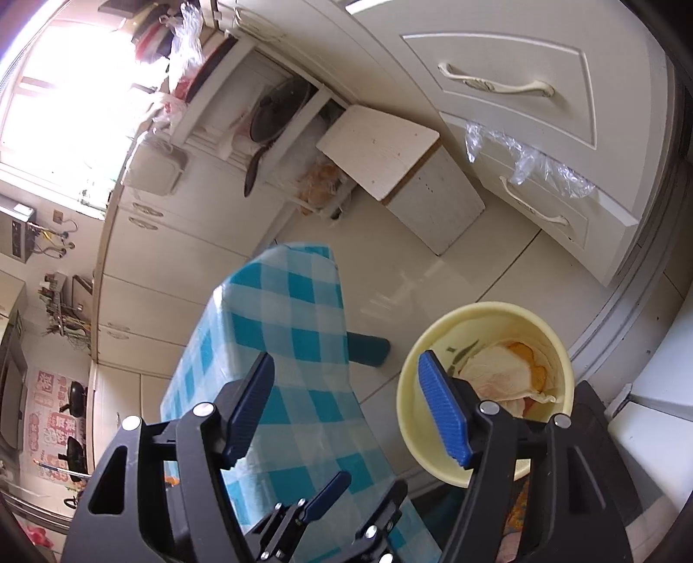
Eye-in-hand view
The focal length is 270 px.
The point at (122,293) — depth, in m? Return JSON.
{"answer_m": 0.933}

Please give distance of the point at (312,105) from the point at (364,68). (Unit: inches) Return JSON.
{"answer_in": 12.0}

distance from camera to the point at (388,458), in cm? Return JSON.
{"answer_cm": 53.1}

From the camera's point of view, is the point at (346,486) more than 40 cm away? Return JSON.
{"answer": false}

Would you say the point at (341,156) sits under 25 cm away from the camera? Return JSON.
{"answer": false}

